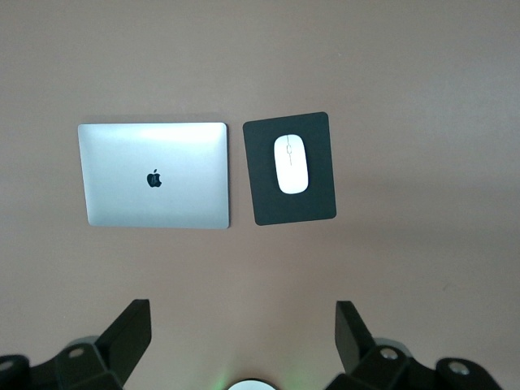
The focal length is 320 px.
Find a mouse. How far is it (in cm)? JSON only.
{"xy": [291, 162], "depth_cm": 59.7}
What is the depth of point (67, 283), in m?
0.71
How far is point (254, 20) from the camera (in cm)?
57.3
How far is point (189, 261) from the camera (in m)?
0.68
